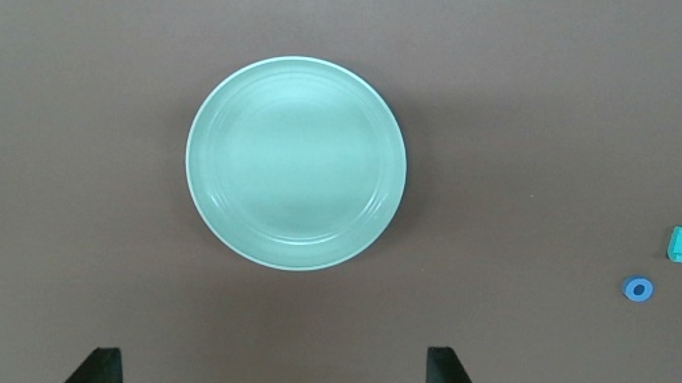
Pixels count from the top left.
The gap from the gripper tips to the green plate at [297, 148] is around 12.7 in.
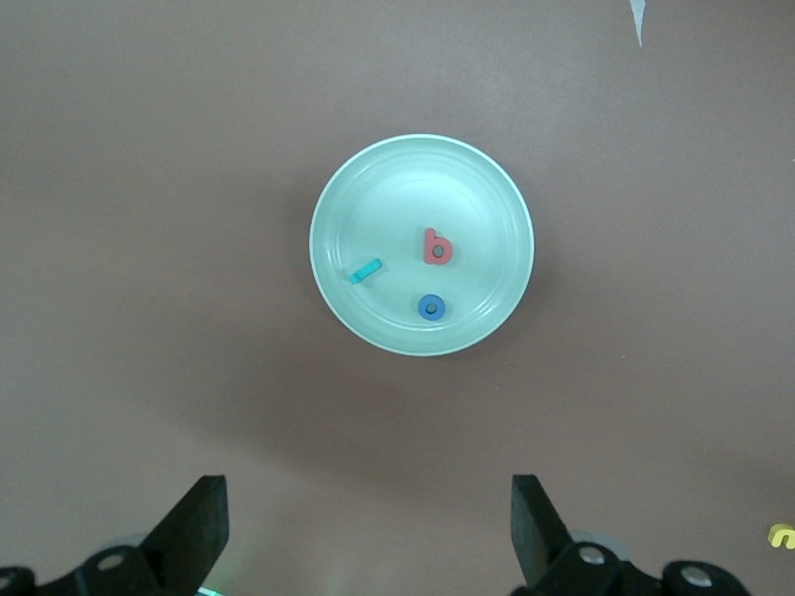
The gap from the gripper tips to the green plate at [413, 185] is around 12.3 in.
